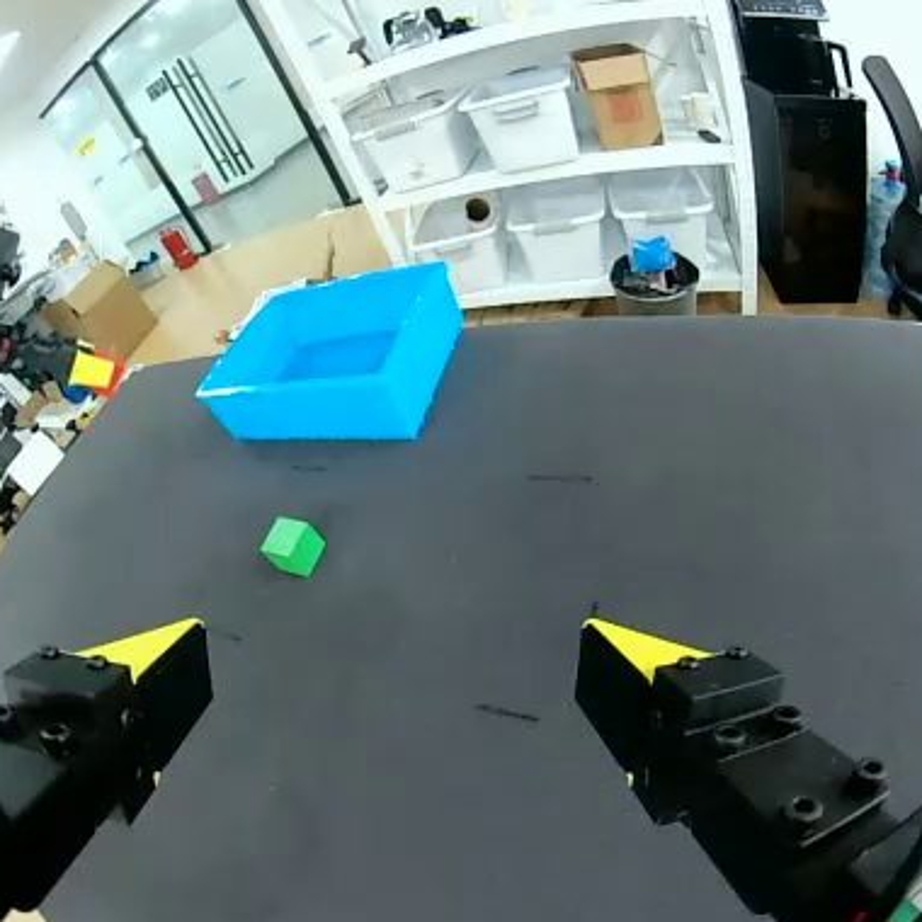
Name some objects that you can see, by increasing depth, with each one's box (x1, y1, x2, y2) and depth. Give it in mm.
1. green cube: [260, 517, 325, 577]; 352 mm
2. blue plastic bin: [197, 262, 463, 439]; 532 mm
3. brown cardboard box: [573, 44, 662, 150]; 950 mm
4. white plastic storage box: [461, 68, 580, 172]; 1084 mm
5. white storage shelf: [379, 138, 735, 211]; 1130 mm
6. trash can: [611, 255, 699, 315]; 1216 mm
7. white plastic storage box: [609, 167, 713, 269]; 1234 mm
8. white plastic storage box: [349, 92, 478, 192]; 1250 mm
9. white storage shelf: [459, 218, 742, 311]; 1272 mm
10. white plastic storage box: [507, 177, 607, 281]; 1360 mm
11. white plastic storage box: [412, 197, 507, 298]; 1521 mm
12. brown cardboard box: [41, 262, 158, 357]; 3078 mm

